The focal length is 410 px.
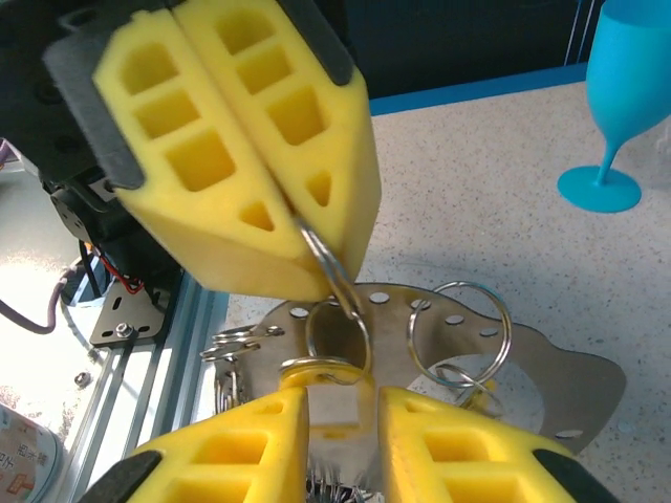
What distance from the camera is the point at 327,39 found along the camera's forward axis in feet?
0.263

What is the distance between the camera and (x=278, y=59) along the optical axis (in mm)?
80

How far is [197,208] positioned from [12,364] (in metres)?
0.424

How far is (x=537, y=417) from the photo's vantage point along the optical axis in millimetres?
272

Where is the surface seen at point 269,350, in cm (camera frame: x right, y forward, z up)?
(-1.9, 11.3, -2.6)

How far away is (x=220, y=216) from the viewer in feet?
0.229

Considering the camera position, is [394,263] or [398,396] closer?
[398,396]

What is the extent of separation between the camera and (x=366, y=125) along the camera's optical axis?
7.8 cm

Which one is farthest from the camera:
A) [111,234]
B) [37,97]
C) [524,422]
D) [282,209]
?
[111,234]

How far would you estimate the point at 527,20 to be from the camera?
57.5 centimetres

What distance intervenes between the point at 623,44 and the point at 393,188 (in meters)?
0.236

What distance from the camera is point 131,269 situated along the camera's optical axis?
0.384m

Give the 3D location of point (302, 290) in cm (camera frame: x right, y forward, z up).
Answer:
(-0.6, 7.6, -0.6)

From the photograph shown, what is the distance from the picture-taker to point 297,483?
7.3cm

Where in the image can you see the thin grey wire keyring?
(333, 275)

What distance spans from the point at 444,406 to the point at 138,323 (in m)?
0.357

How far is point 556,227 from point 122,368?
1.355ft

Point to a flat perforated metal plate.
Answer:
(571, 383)

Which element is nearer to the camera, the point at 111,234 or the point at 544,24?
the point at 111,234
